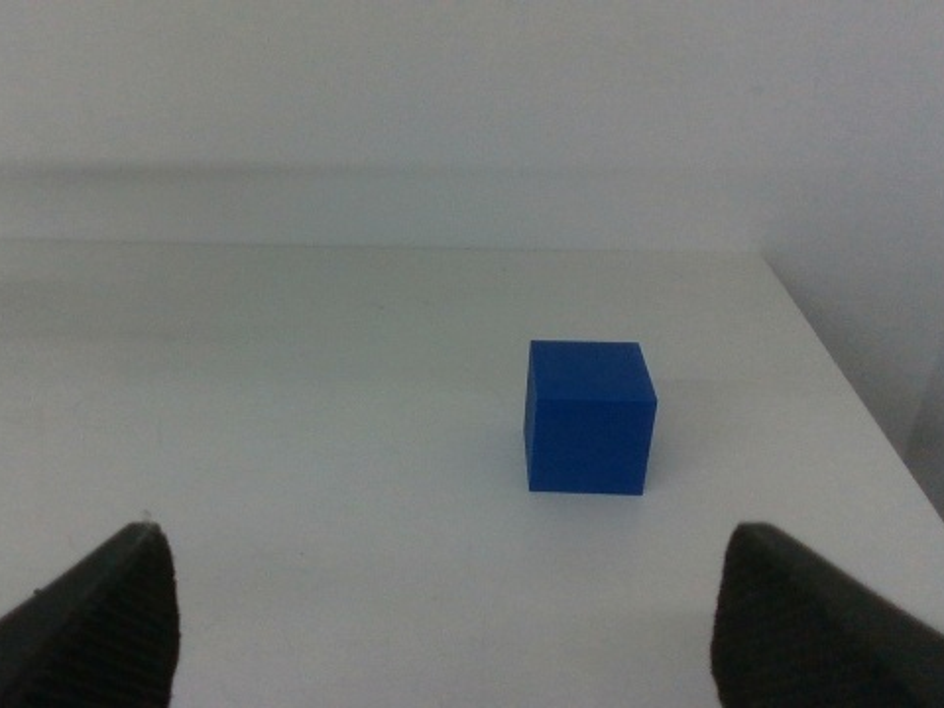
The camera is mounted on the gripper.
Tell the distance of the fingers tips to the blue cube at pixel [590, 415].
25.9cm
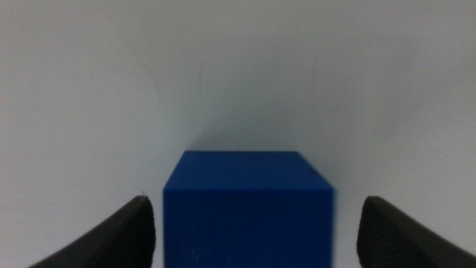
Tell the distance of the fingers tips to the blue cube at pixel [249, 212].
2.6cm
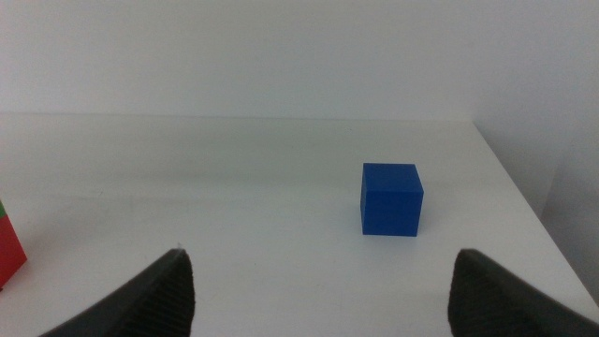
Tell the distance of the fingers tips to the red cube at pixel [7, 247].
32.8cm
